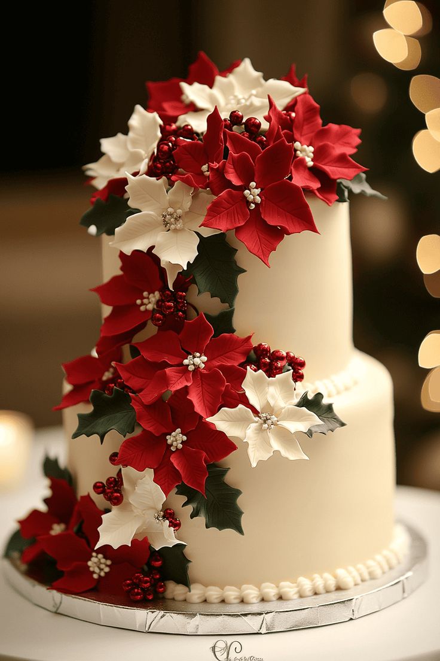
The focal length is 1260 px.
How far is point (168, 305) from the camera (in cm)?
75.4
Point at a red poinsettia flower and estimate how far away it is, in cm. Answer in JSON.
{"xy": [187, 364], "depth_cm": 74.3}
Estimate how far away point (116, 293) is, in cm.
77.7
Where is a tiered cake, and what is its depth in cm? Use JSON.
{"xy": [223, 363], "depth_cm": 74.7}
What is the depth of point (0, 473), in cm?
105.5
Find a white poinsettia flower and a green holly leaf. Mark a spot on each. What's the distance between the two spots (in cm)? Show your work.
White poinsettia flower: pixel (235, 96), depth: about 81.0 cm
Green holly leaf: pixel (216, 268), depth: about 74.9 cm
Difference across the image: about 11.5 cm
Depth difference = 81.0 - 74.9 = 6.1 cm
Straight-line distance = sqrt(difference across the image^2 + depth difference^2) = sqrt(11.5^2 + 6.1^2) = 13.0 cm
